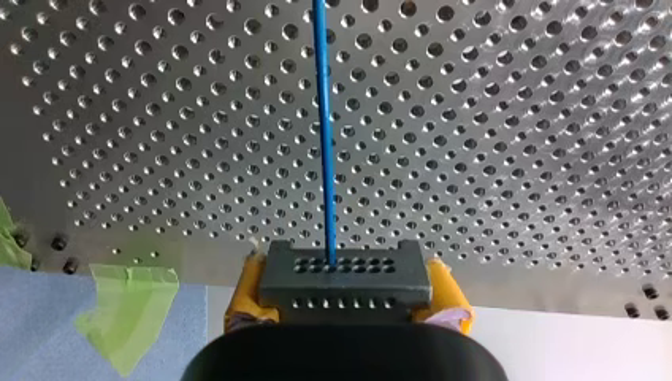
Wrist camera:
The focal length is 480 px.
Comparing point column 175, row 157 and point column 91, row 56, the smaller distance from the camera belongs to point column 91, row 56.
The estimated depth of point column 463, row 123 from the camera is 30.1 cm.
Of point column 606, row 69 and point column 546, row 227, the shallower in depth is point column 606, row 69.
